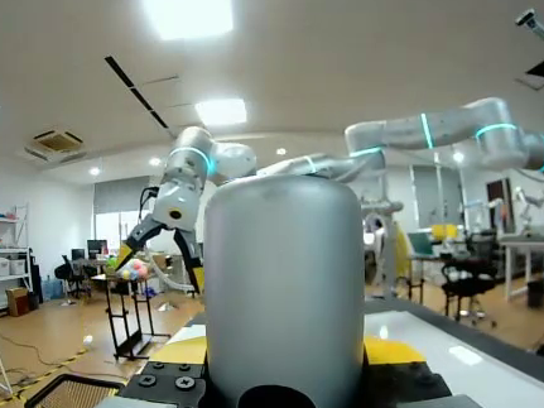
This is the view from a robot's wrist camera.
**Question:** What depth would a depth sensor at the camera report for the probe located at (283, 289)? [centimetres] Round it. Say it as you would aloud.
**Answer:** seven centimetres

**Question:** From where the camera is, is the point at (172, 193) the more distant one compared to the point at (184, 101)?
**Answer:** no

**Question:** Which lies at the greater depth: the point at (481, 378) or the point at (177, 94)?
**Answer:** the point at (177, 94)

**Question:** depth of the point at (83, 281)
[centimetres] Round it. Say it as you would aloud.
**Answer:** four hundred seven centimetres

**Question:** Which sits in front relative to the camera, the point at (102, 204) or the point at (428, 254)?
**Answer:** the point at (428, 254)

